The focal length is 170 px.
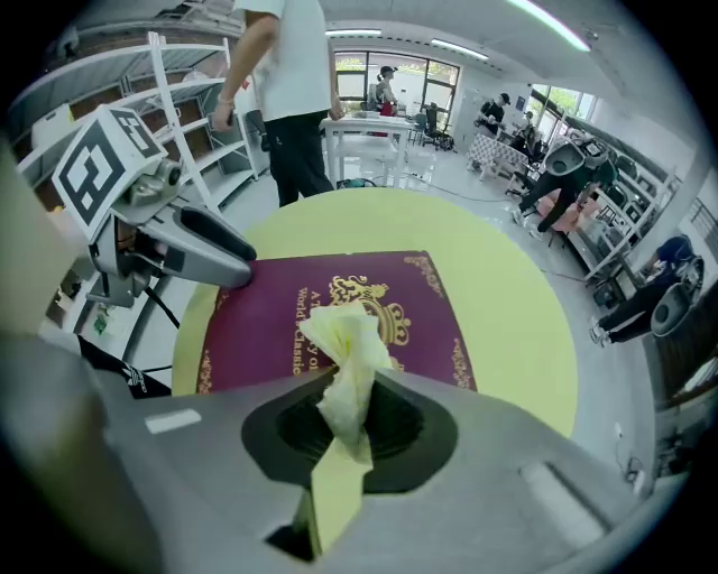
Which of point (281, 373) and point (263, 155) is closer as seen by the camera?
point (281, 373)

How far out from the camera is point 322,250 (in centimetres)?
23.9

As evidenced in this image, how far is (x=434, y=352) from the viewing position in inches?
4.69

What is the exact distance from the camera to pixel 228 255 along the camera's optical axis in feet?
0.423

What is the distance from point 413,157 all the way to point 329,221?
3.274m

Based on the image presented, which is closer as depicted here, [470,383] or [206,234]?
[470,383]

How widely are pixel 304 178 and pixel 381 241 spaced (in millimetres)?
701

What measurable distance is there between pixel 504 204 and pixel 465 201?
0.804 metres

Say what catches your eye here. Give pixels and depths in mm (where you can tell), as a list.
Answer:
- gold crest (387,303): 143 mm
- crumpled yellow cloth (350,349)

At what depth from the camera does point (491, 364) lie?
152mm

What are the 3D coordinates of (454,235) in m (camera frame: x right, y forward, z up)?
(0.171, 0.265, 0.081)

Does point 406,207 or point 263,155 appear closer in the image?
point 406,207

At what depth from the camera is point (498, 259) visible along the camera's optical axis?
240 mm

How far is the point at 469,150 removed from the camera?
2.260m

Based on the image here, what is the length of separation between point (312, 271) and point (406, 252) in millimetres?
101

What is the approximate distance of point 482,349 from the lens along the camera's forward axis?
163mm

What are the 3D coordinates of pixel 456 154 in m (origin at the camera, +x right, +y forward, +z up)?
(2.395, 3.150, 3.102)

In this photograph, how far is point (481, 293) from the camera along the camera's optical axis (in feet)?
0.669
